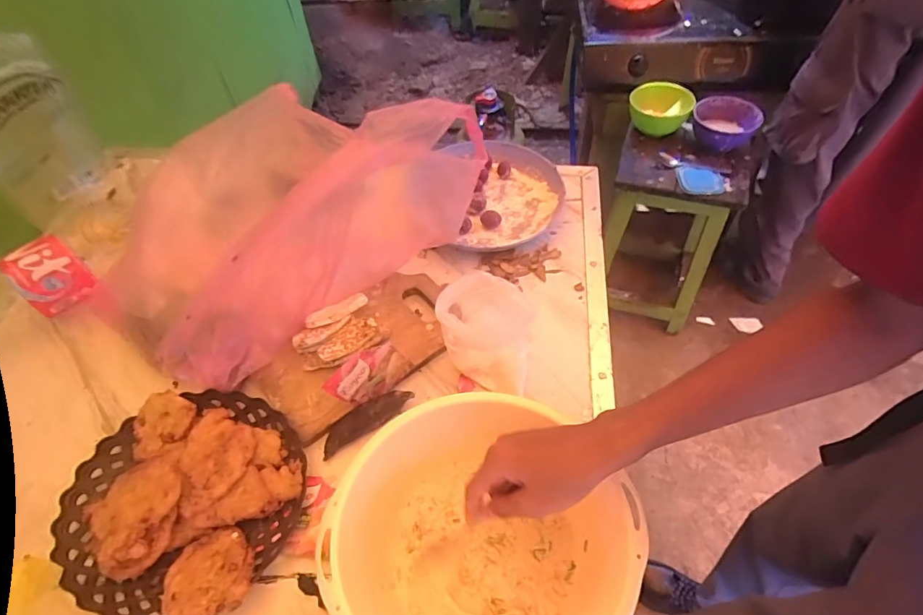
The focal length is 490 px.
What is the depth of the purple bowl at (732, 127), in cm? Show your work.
Edges: (691, 122), (763, 122)
Real size ≈ 17.8 cm
Size in the image = 763 - 691 = 72 px
Distance = focal length × real size / size in the image = 490 × 17.8 / 72 = 121.1 cm
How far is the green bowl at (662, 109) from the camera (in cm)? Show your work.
Edges: (628, 105), (695, 105)
Real size ≈ 16.8 cm
Size in the image = 695 - 628 = 67 px
Distance = focal length × real size / size in the image = 490 × 16.8 / 67 = 122.9 cm
